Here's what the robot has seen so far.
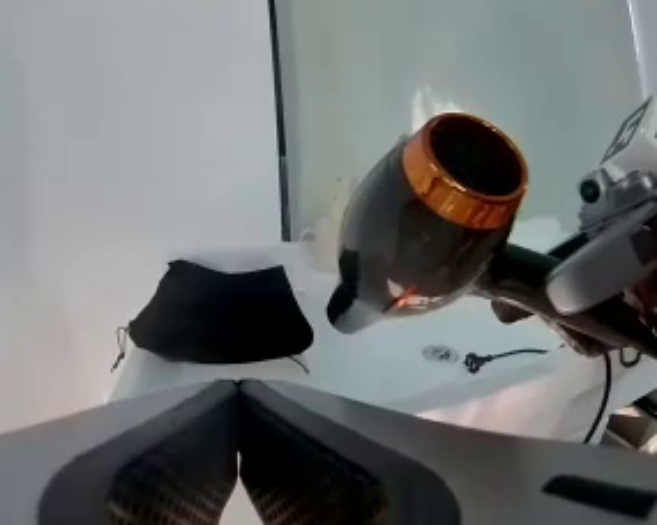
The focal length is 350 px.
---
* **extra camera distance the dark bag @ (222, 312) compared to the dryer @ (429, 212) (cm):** 34.8
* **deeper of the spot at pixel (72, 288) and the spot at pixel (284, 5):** spot at pixel (284, 5)
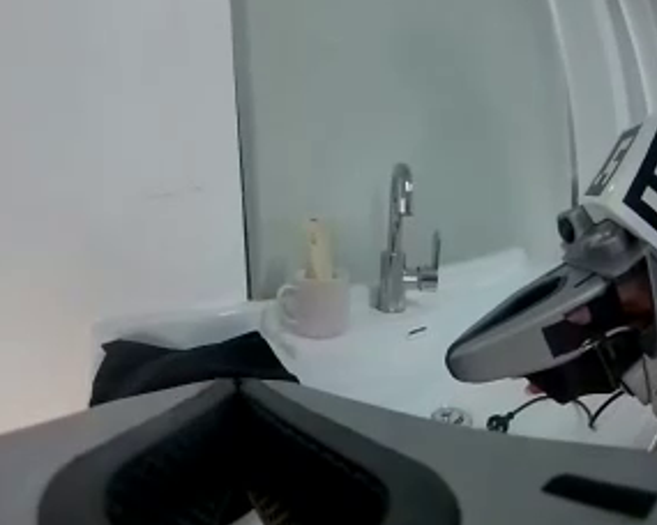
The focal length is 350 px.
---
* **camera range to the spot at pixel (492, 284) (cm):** 78.4
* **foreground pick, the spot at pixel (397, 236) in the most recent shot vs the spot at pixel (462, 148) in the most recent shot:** spot at pixel (397, 236) in the most recent shot
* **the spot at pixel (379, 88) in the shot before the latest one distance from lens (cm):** 85.8
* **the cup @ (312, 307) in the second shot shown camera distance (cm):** 53.0
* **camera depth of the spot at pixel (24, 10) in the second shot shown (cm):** 31.0
